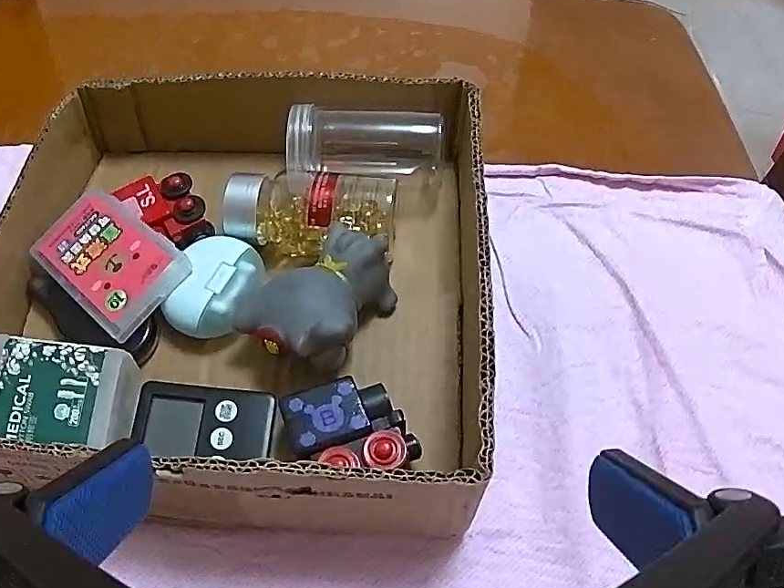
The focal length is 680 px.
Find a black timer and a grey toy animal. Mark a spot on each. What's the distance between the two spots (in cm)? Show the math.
Black timer: pixel (180, 417), depth: about 31.1 cm
Grey toy animal: pixel (302, 311), depth: about 30.4 cm
Offset across the image: about 7.9 cm
Depth offset = 31.1 - 30.4 = 0.7 cm
Straight-line distance = sqrt(offset across the image^2 + depth offset^2) = sqrt(7.9^2 + 0.7^2) = 7.9 cm
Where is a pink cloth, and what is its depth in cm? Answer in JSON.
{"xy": [661, 314], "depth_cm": 37.1}
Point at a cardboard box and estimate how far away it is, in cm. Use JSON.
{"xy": [114, 134], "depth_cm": 42.1}
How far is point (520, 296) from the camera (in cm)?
38.1
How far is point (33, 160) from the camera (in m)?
0.349
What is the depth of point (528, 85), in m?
0.505
